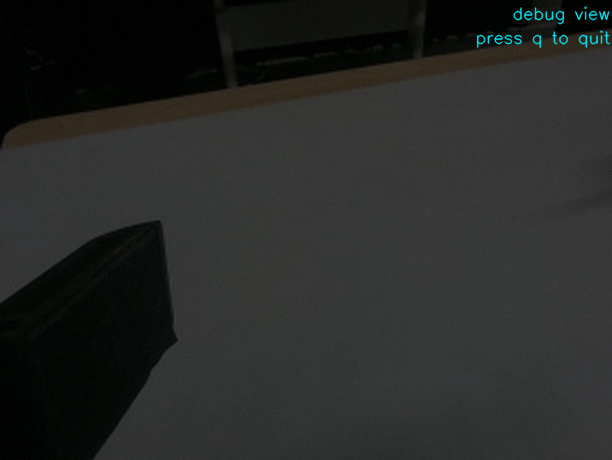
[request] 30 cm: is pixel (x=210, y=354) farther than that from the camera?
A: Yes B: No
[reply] B
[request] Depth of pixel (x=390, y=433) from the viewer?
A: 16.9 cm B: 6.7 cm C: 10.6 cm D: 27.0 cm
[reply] A
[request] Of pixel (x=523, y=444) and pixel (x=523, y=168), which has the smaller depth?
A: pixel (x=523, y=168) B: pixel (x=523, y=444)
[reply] B
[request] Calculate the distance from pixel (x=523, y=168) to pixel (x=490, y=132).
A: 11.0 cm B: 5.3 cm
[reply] B
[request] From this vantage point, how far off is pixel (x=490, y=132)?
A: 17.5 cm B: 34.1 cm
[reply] B
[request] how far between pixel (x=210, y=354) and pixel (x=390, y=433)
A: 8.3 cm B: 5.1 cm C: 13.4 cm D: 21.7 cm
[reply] A
